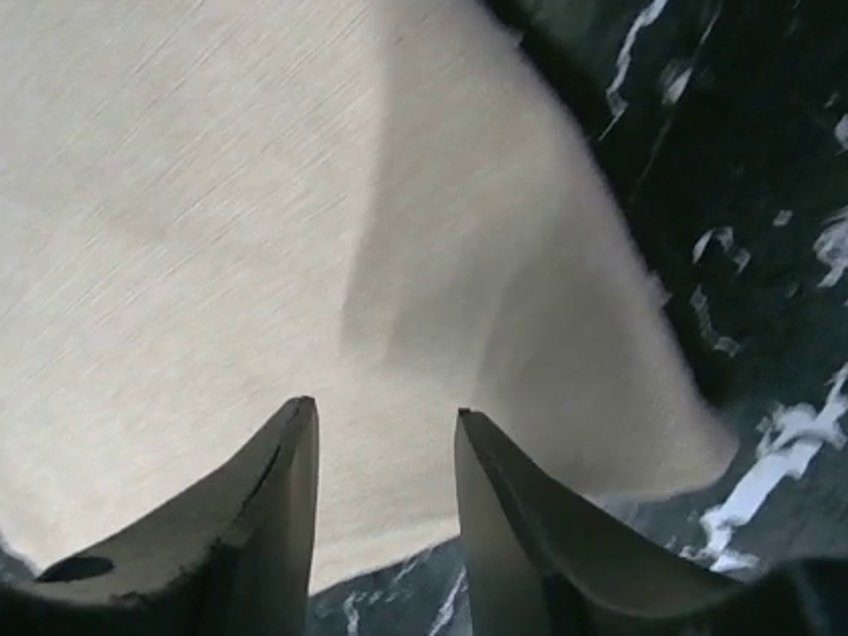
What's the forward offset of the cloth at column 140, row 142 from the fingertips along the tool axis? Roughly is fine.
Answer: 0.05 metres
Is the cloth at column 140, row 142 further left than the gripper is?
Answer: yes
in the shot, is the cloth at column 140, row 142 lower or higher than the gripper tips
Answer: higher
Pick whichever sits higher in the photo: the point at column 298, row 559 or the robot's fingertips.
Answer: the robot's fingertips
